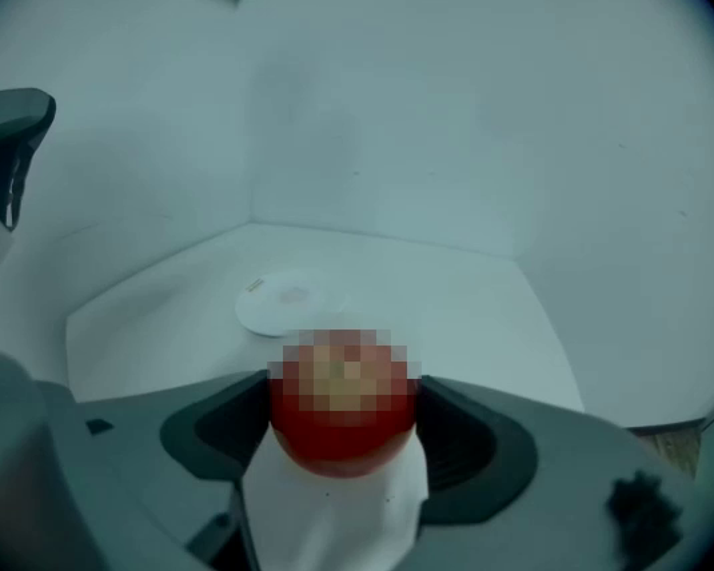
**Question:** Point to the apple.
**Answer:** x=343, y=435

